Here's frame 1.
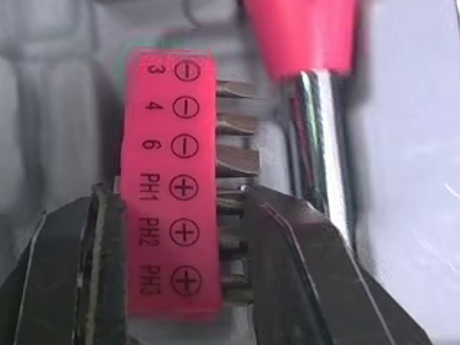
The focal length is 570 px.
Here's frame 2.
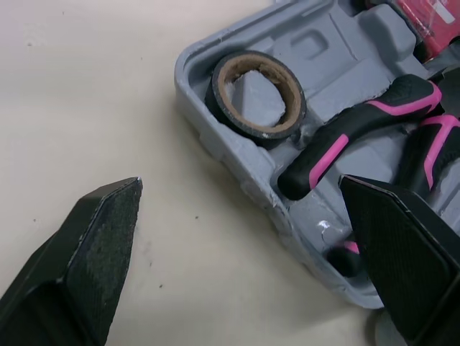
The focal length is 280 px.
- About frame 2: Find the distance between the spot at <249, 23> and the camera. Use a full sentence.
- The camera sees the spot at <249, 23> at a depth of 11.9 cm.
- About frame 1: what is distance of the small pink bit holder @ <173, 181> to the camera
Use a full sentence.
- The picture puts the small pink bit holder @ <173, 181> at a depth of 9.9 cm.
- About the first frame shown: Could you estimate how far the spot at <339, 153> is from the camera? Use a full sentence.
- The camera sees the spot at <339, 153> at a depth of 10.9 cm.
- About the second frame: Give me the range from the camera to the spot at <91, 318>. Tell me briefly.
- The depth of the spot at <91, 318> is 6.2 cm.
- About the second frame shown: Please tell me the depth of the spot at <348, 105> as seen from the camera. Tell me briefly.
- The depth of the spot at <348, 105> is 13.0 cm.
